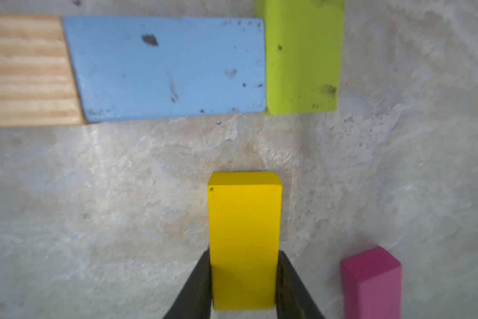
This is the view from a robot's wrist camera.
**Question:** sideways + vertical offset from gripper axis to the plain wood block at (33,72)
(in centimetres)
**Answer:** Left: 6.7 cm / up: 8.4 cm.

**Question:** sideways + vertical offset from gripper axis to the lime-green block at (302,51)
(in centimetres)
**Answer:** Right: 2.0 cm / up: 9.0 cm.

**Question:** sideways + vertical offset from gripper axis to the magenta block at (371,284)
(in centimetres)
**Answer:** Right: 6.9 cm / down: 1.9 cm.

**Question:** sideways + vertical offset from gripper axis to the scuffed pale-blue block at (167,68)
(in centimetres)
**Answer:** Left: 2.8 cm / up: 8.5 cm.

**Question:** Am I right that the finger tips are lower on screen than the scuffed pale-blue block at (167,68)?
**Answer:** Yes.

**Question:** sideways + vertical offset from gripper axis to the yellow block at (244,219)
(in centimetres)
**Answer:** Left: 0.2 cm / up: 3.1 cm.

